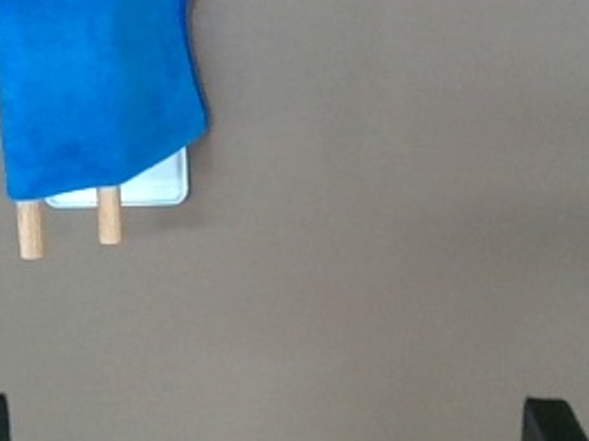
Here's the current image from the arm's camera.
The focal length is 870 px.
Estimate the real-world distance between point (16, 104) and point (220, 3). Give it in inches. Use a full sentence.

The segment joining point (16, 104) and point (220, 3) has a length of 7.0 inches.

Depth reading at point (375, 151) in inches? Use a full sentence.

Relative to the camera, point (375, 151) sits at a depth of 24.8 inches.

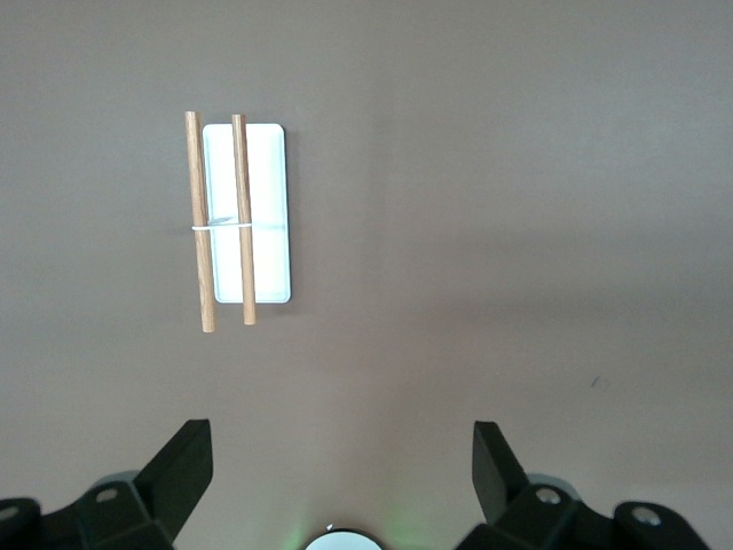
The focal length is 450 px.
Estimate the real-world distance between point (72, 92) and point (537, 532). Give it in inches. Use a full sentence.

The segment joining point (72, 92) and point (537, 532) has a length of 28.1 inches.

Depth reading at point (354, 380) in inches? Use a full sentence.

Relative to the camera, point (354, 380) sits at a depth of 25.9 inches.

